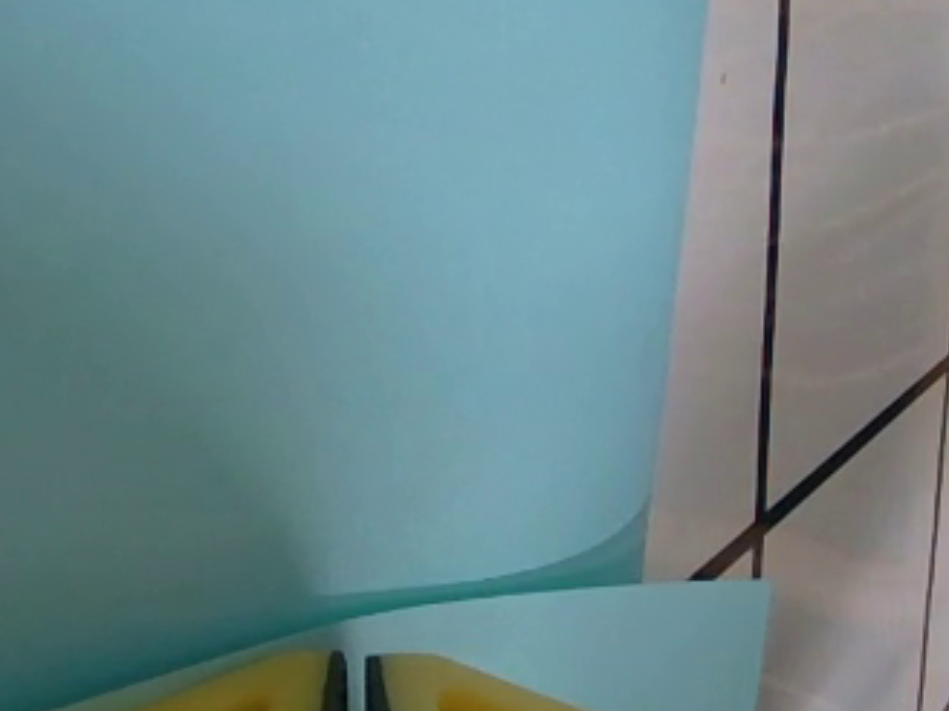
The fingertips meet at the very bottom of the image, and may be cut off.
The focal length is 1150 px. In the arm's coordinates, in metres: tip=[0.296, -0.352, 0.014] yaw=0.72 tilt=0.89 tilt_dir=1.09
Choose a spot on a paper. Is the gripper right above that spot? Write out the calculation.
Paper: at (270, 36)
Where the gripper would land: (293, 675)
Error right in the image ≈ -0.002 m
Error up in the image ≈ 0.054 m
Image right, in the arm's axes = (cos(yaw), sin(yaw)) = (cos(0.72), sin(0.72)) = (0.752, 0.659)
Image up, in the arm's axes = (-sin(yaw), cos(yaw)) = (-0.659, 0.752)
Move = error right * image right + error up * image up = -0.002 * (0.752, 0.659) + 0.054 * (-0.659, 0.752) = (-0.037, 0.039) m
Target = tip + move = (0.296, -0.352) + (-0.037, 0.039) = (0.259, -0.313) m
Distance to move = sqrt((-0.037)^2 + 0.039^2) = 0.054 m
Lined up (within 0.02 m)? 0.054 >= 0.02, so no
